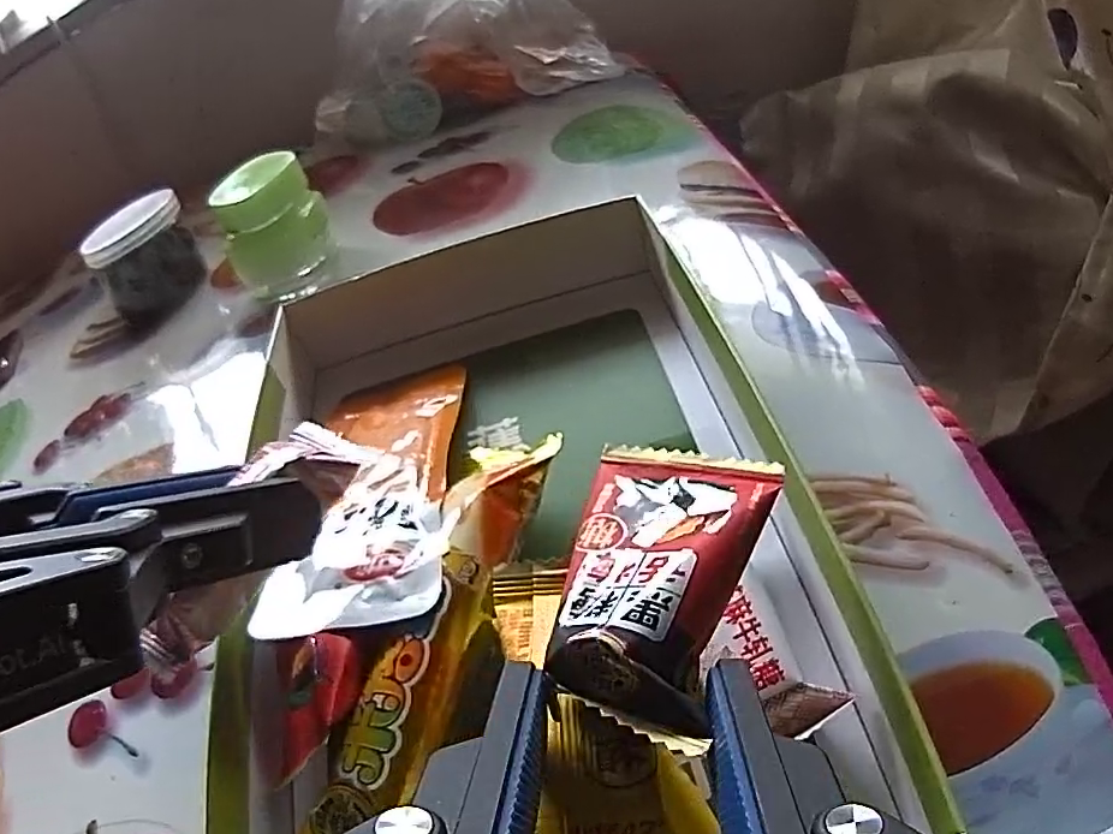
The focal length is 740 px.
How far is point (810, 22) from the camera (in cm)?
57.0
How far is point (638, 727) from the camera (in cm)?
11.4
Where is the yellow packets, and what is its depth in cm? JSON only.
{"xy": [609, 804], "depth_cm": 11.3}
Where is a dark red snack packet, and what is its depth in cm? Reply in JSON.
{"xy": [658, 564], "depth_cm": 13.0}
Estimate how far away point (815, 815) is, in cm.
8.1
